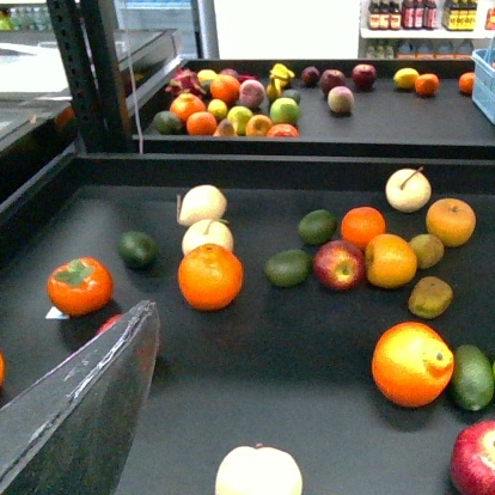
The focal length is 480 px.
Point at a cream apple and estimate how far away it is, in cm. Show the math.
Pixel: (258, 474)
Edge pixels: (218, 469), (299, 469)
Size in the image = 299 - 218 = 81 px
Real size ~ 7.9 cm
Depth = focal length * real size / size in the image = 480 * 7.9 / 81 = 46.8 cm
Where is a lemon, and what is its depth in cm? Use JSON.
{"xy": [405, 78], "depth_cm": 176.6}
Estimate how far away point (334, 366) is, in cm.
63.5
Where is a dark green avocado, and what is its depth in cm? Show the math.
Pixel: (472, 378)
Edge pixels: (472, 344), (472, 411)
Size in the image = 411 - 344 = 67 px
Real size ~ 8.5 cm
Depth = focal length * real size / size in the image = 480 * 8.5 / 67 = 60.9 cm
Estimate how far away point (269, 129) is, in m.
1.33
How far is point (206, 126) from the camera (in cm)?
134.7
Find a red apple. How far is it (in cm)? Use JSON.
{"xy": [494, 460], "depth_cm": 46.1}
